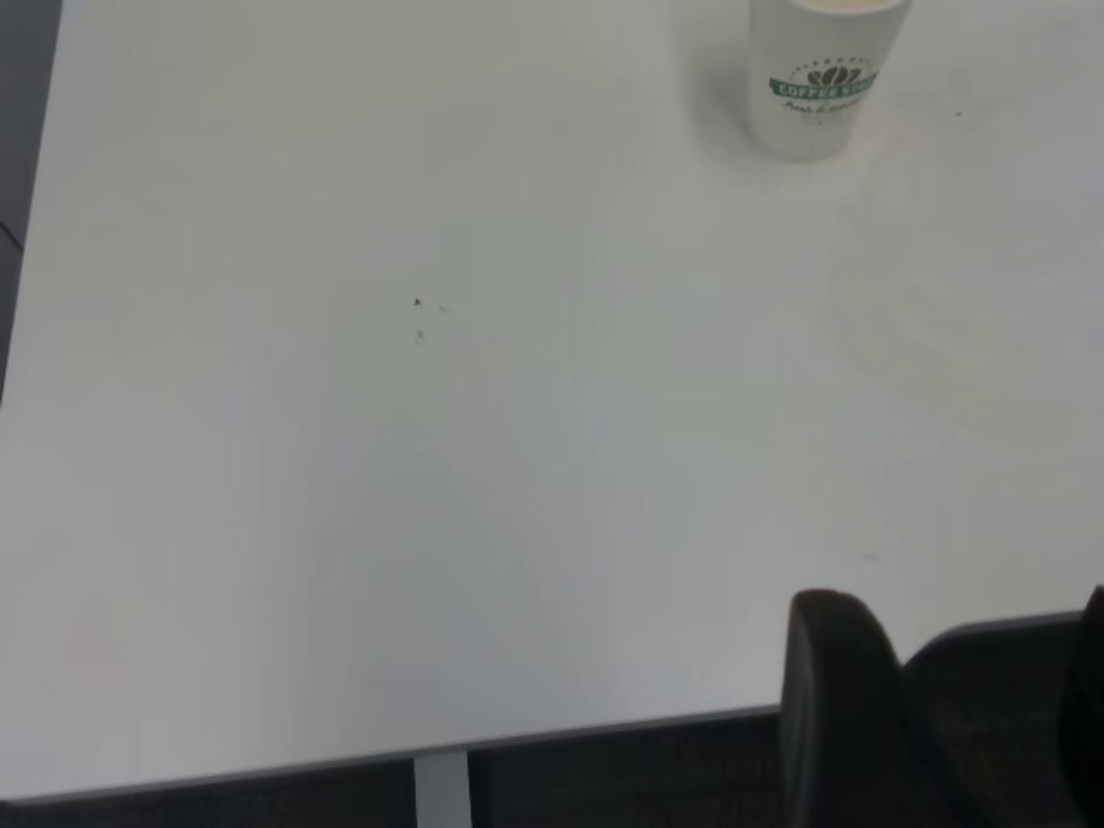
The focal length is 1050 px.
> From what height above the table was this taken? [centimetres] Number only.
47.4
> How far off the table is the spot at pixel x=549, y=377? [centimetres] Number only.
0.0
